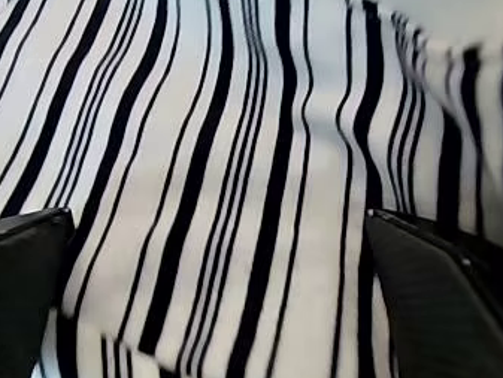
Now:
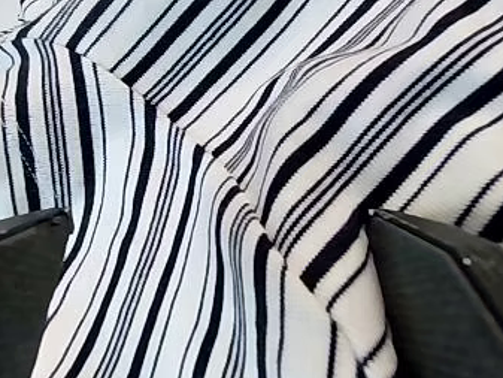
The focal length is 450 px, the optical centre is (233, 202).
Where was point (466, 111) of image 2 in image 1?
moved
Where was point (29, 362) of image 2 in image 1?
on the gripper
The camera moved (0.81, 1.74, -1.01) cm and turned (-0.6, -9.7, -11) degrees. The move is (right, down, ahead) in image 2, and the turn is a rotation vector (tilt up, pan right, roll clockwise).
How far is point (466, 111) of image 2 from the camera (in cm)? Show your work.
Match in image 1: it moved, so can't triangulate
Depth by eye ≈ 9.7 cm
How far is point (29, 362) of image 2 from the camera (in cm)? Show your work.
Match in image 1: it moves with the camera, so can't triangulate
Depth by eye ≈ 8.2 cm
